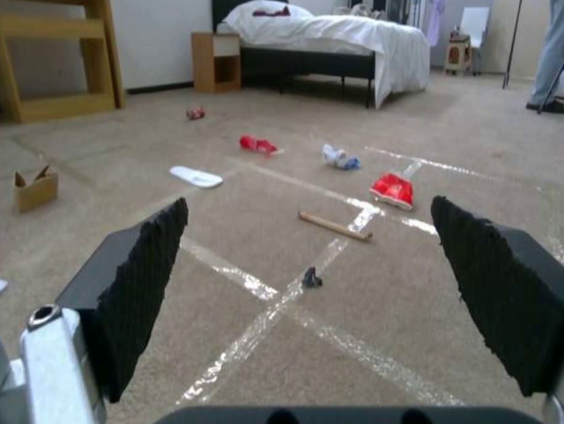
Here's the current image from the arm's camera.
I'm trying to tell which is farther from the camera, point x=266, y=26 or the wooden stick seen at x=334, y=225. point x=266, y=26
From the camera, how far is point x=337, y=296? 71.3 cm
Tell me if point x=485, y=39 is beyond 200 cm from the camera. yep
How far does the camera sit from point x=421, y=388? 52.6 cm
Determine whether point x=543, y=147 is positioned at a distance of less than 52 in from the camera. nope
